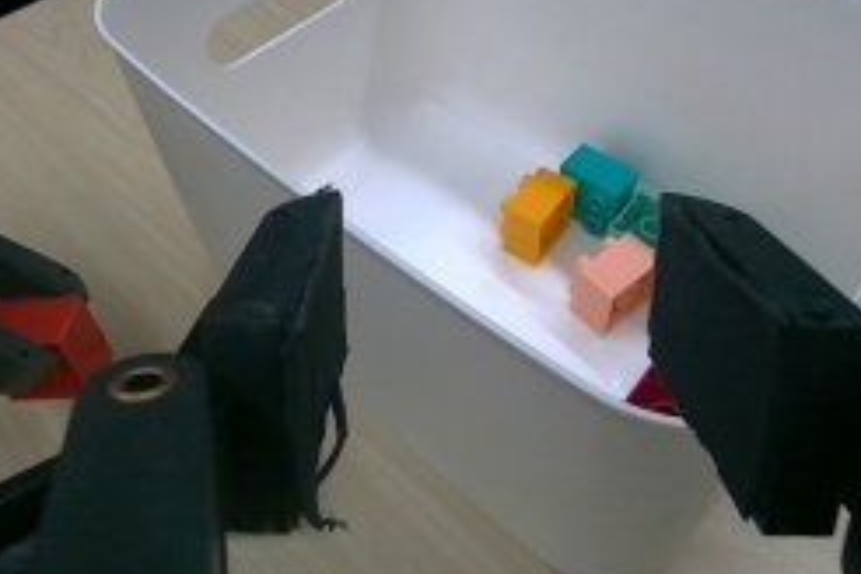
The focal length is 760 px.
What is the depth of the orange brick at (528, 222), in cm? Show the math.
True size ~ 4.2 cm
Endpoints: (508, 250), (563, 177)
Size in the image = sqrt((563 - 508)**2 + (250 - 177)**2) = 91 px
Distance = focal length * true size / size in the image = 760 * 4.2 / 91 = 35.1 cm
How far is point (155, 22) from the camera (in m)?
0.29
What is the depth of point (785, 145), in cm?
30.0
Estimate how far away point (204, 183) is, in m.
0.26
